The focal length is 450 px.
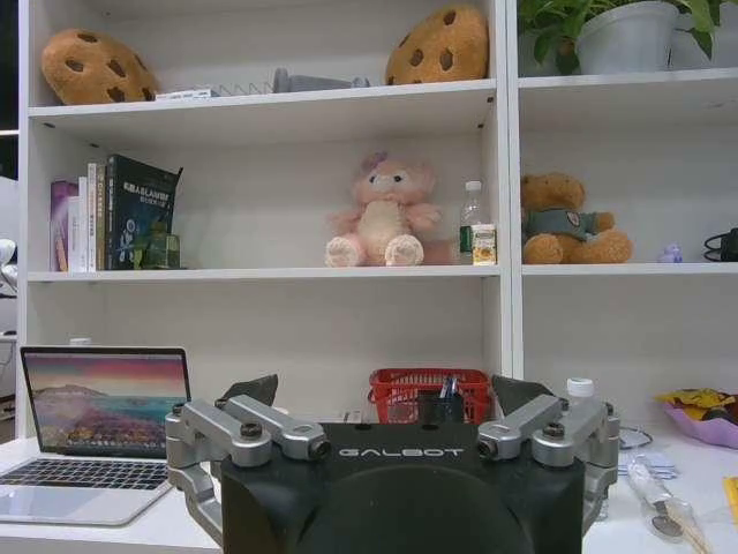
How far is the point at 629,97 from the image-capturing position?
0.87 metres

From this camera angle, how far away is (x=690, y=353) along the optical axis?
1002mm

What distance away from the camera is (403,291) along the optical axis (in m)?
1.08

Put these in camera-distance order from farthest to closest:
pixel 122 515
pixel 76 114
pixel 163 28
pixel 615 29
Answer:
pixel 163 28, pixel 76 114, pixel 615 29, pixel 122 515

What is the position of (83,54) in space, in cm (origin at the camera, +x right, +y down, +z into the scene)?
(-60.4, -48.7, 96.3)

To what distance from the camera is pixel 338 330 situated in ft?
3.59

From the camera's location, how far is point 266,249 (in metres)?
1.12

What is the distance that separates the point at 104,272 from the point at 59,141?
365 mm

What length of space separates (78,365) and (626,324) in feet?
3.65

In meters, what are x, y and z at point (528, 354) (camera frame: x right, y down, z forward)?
(0.383, 0.173, 1.044)

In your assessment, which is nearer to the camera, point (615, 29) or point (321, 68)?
point (615, 29)

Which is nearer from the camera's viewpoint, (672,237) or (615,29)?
(615,29)

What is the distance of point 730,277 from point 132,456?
1.28 metres

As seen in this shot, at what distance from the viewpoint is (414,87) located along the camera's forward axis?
0.85m

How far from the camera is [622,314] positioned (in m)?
1.02

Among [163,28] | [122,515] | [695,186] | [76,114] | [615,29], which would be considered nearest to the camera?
[122,515]

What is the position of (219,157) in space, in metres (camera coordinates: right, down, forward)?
(-0.365, -0.311, 1.141)

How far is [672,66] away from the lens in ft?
3.24

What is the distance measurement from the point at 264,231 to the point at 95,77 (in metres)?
0.49

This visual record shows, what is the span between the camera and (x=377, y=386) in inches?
35.56

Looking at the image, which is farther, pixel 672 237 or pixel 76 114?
pixel 672 237

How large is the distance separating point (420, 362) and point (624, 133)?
2.330 ft

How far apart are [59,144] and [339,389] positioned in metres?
0.86
